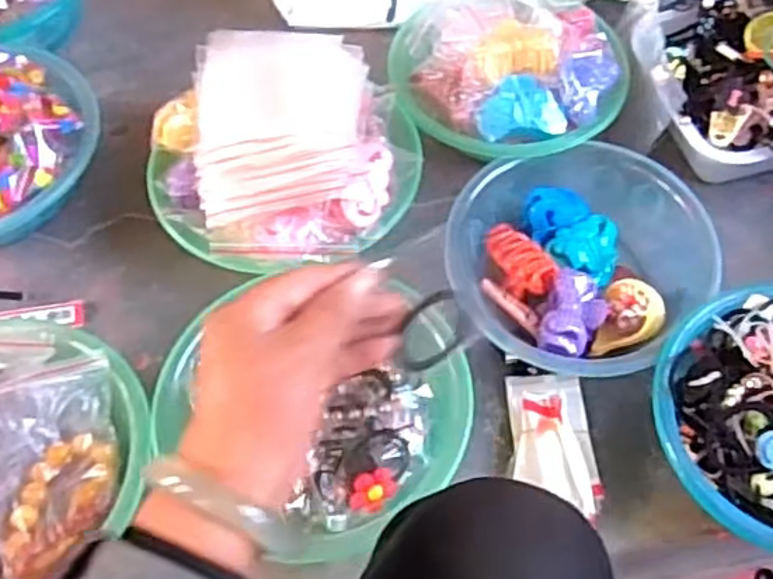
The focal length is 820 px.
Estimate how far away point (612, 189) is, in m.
0.721
